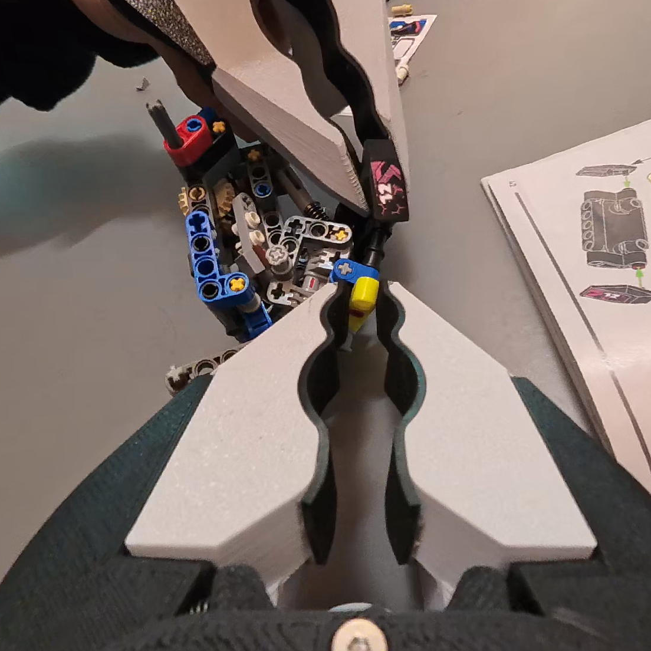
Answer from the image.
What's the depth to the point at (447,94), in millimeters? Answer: 237
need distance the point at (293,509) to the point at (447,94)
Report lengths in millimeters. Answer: 231
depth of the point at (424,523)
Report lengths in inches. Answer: 2.7
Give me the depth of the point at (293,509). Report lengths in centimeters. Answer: 6.9
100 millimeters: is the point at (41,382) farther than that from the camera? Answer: yes
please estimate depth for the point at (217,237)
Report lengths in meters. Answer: 0.163
